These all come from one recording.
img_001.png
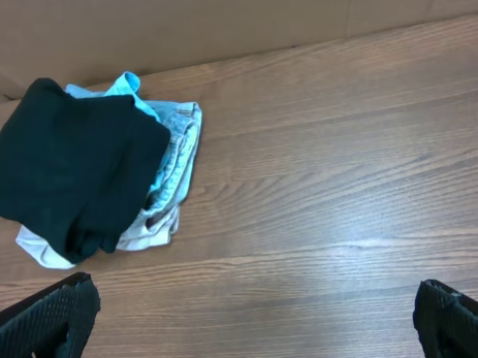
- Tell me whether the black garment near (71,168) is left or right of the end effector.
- Relative to the gripper, the black garment near (71,168) is on the left.
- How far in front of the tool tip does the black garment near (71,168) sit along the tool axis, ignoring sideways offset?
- In the pointing direction, the distance still to close between the jaws and the black garment near (71,168) is 30.8 centimeters.
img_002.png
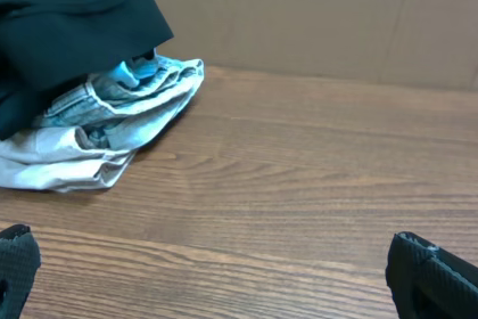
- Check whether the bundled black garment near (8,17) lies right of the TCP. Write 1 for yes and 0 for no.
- 0
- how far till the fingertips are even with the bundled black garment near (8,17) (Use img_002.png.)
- The along-axis distance from the fingertips to the bundled black garment near (8,17) works out to 20.3 centimeters.
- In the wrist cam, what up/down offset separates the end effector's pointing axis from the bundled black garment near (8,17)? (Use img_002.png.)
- The up/down move of the end effector in its own frame that lines it up with the bundled black garment near (8,17) is 1.7 centimeters up.
